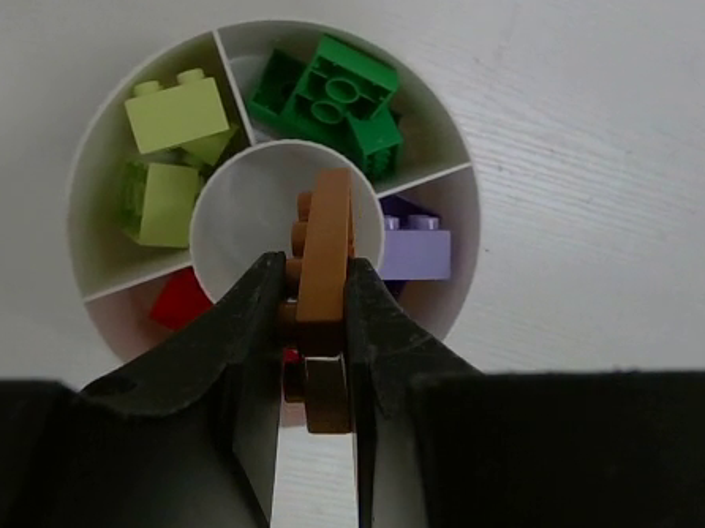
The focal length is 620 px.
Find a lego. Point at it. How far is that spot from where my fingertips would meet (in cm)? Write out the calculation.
Where the fingertips would meet: at (313, 269), depth ≈ 14.9 cm
Lego: at (169, 117), depth ≈ 21.3 cm
Forward = object depth - fingertip depth = 21.3 - 14.9 = 6.4 cm
Right of the fingertips ≈ -5.2 cm
Down from the fingertips ≈ -4.5 cm
Total distance = sqrt(forward^2 + right^2 + down^2) = sqrt(6.4^2 + (-5.2)^2 + (-4.5)^2) = 9.4 cm
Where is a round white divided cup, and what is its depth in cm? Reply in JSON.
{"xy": [244, 215], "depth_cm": 20.2}
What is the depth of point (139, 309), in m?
0.236
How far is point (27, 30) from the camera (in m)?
0.285
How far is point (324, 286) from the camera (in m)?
0.127
